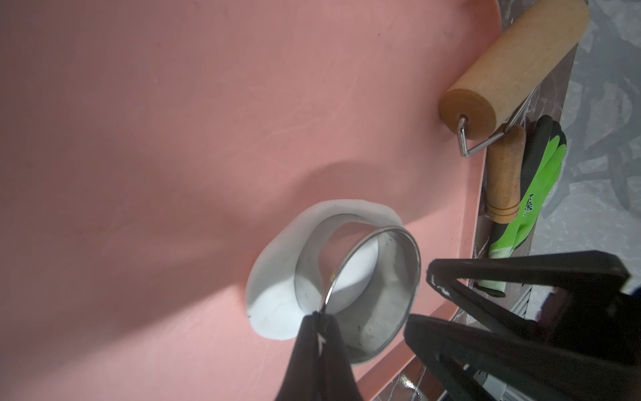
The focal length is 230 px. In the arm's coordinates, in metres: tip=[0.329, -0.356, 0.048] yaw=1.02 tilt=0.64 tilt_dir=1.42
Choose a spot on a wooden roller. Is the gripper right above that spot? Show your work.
Wooden roller: pixel (521, 57)
Going straight down, the gripper lands at: (288, 291)
Error right in the image ≈ 0.147 m
Error up in the image ≈ 0.118 m
Image right, in the arm's axes = (cos(yaw), sin(yaw)) = (cos(1.02), sin(1.02)) = (0.523, 0.852)
Image up, in the arm's axes = (-sin(yaw), cos(yaw)) = (-0.852, 0.523)
Move = error right × image right + error up × image up = 0.147 × (0.523, 0.852) + 0.118 × (-0.852, 0.523) = (-0.024, 0.187) m
Target = tip + move = (0.329, -0.356) + (-0.024, 0.187) = (0.305, -0.169) m
Length of the move = √((-0.024)² + 0.187²) = 0.189 m
Lined up (within 0.02 m)? 0.189 ≥ 0.02, so no
